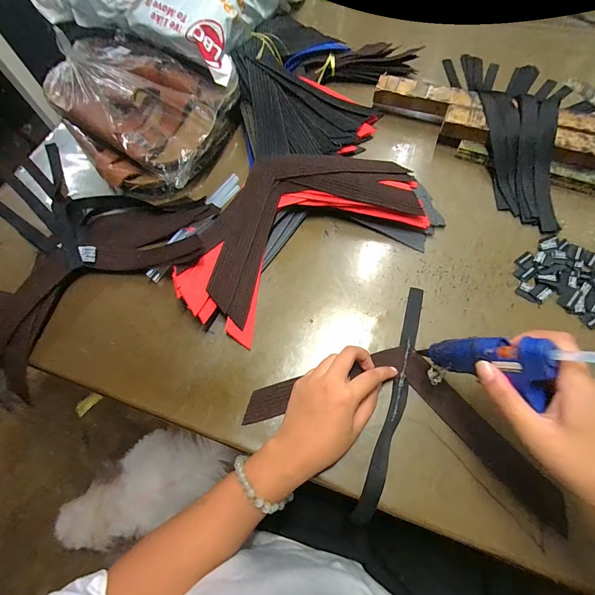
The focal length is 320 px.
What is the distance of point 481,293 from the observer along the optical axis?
1.263ft

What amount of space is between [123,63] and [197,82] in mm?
118

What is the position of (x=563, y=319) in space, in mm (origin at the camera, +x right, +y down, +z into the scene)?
(310, 26, 368)

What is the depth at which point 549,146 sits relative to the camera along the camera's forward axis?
0.424 meters

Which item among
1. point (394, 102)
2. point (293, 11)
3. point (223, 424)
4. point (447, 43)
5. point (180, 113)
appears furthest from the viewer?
point (293, 11)

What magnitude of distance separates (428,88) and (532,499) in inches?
21.25

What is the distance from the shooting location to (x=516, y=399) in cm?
23.6

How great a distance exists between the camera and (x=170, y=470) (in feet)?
2.805

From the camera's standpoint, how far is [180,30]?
16.78 inches

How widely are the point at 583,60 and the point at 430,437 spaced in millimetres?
692

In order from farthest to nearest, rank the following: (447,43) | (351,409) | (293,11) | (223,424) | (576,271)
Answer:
(293,11)
(447,43)
(576,271)
(223,424)
(351,409)

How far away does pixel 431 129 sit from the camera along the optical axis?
497mm

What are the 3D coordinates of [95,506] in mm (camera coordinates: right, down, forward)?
(-557, 578, 875)

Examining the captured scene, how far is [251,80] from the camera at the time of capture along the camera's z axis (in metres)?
0.469

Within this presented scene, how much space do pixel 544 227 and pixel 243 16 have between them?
0.511 metres

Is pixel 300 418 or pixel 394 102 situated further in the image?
pixel 394 102

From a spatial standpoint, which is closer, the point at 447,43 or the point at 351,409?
the point at 351,409

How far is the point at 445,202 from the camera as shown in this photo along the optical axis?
1.455 ft

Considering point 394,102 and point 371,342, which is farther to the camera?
point 394,102

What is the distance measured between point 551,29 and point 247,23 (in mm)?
563

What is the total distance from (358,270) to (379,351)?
0.107m

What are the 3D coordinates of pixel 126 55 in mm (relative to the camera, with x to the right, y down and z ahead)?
(-253, -357, 468)

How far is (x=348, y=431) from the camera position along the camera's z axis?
11.52 inches
